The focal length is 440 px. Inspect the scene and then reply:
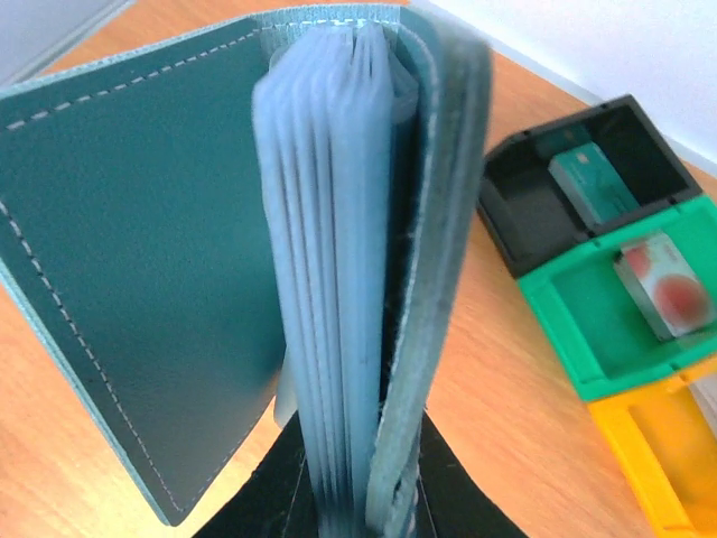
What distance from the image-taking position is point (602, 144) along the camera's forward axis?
1.550 feet

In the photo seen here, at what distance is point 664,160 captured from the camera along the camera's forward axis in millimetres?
413

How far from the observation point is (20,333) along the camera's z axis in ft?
1.327

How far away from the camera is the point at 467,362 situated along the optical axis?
0.413 metres

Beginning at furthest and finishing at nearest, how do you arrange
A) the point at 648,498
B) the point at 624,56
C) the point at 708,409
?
1. the point at 624,56
2. the point at 708,409
3. the point at 648,498

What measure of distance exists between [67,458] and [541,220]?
1.642ft

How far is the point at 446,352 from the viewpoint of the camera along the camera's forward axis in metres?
0.416

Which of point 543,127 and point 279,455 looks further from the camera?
point 543,127

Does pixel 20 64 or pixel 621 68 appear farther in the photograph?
pixel 20 64

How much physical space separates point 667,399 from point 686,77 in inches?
13.25

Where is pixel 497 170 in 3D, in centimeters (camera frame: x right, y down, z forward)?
(14.6, -9.7, 45.1)

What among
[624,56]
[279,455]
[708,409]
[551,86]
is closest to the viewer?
[279,455]

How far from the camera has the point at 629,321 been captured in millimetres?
432

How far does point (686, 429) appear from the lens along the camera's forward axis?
0.399m

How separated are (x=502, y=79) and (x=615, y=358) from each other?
34.2 cm

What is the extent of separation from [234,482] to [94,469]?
0.391 feet

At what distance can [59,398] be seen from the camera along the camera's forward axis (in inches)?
15.23

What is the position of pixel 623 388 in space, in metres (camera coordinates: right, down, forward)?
(0.219, 0.100, 0.356)

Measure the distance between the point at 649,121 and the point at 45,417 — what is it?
61.9 cm

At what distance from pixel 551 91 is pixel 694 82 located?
0.140 m

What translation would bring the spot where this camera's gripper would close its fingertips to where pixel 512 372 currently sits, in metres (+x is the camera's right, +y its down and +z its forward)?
(0.147, 0.066, 0.316)

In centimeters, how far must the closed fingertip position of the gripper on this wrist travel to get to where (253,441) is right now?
32.3

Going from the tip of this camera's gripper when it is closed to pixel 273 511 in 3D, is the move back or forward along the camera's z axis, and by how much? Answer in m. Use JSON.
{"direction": "back", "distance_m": 0.041}

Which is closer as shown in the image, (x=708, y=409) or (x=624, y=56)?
(x=708, y=409)

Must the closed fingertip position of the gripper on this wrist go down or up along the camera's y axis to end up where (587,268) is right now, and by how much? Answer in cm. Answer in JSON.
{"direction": "up", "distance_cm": 3.1}

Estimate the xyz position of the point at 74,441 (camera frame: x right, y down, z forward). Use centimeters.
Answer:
(-24.2, 15.1, 37.6)

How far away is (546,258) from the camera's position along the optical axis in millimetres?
392
